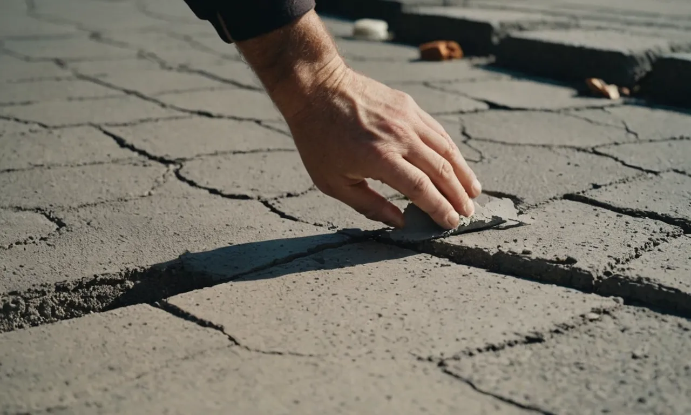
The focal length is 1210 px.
camera range to the brown debris @ (441, 51) (mm) = 1550
the gray patching compound @ (470, 224) observed depth (mm) = 819
pixel (222, 245) distance to camera (mm) = 827
larger camera distance pixel (634, 89) or pixel (185, 255) = pixel (634, 89)
estimated 3D distance, the brown debris @ (441, 51) to the gray patching compound @ (470, 224) (mm) = 762
